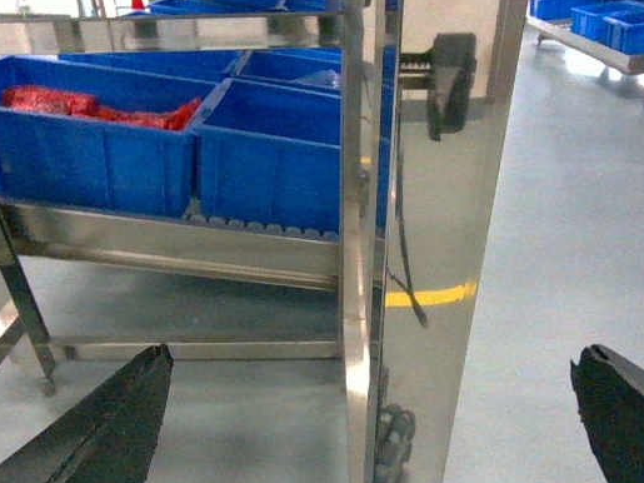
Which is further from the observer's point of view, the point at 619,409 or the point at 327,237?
the point at 327,237

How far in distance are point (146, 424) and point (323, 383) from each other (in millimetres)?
896

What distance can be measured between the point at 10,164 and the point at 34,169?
39mm

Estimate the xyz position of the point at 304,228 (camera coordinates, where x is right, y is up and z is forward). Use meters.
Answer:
(-0.033, 0.025, 0.942)

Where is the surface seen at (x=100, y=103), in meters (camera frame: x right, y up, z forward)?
(-0.495, 0.310, 1.116)

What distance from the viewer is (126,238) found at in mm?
883

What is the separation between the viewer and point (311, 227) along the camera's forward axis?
0.941 meters

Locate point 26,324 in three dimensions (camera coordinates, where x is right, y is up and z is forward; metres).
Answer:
(-0.498, -0.141, 0.838)

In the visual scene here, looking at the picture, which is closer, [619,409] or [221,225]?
[619,409]

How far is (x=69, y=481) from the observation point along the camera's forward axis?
0.071m

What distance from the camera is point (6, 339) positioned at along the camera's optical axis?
79.0cm

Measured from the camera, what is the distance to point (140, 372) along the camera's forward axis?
3.56 inches

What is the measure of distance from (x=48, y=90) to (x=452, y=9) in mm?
1155

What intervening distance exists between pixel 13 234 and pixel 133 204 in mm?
213

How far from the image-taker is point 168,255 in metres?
0.904

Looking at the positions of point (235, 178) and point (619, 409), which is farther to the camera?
point (235, 178)

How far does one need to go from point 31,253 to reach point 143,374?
946mm

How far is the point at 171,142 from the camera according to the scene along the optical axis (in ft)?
2.734

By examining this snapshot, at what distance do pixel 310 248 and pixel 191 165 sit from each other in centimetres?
25.7

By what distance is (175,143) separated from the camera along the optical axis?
2.732 ft

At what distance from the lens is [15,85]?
3.525ft
